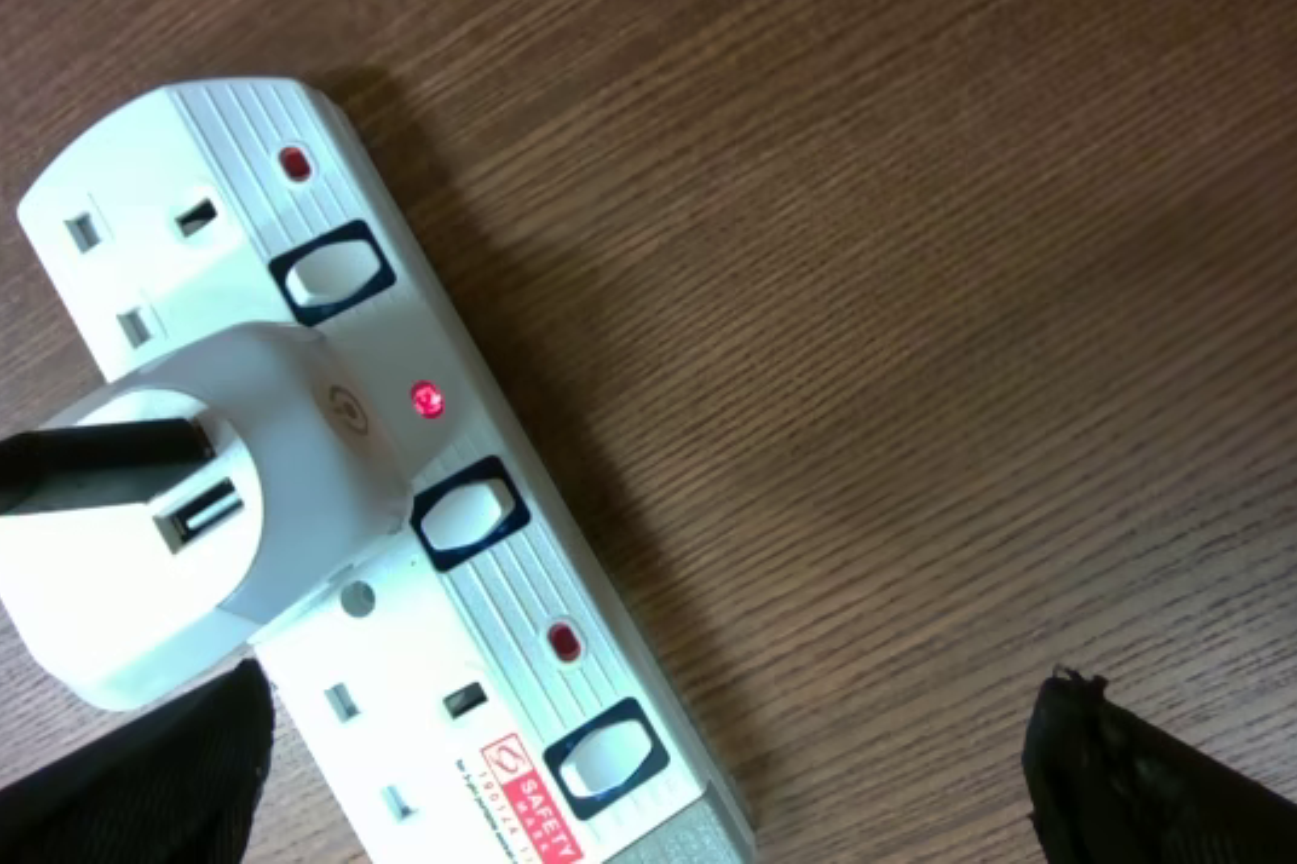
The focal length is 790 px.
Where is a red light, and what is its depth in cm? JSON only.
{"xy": [424, 393], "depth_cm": 15.2}
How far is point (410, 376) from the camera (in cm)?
15.2
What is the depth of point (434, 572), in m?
0.149
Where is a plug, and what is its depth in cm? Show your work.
Pixel: (139, 584)
Opposite edges: (11, 615), (364, 399)
Size in pixels = √((364 − 11)² + (615 − 399)²) = 414 px
Actual size ≈ 6.6 cm
Depth = focal length × actual size ÷ size in pixels = 790 × 6.6 ÷ 414 = 12.6 cm
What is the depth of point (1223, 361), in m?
0.151
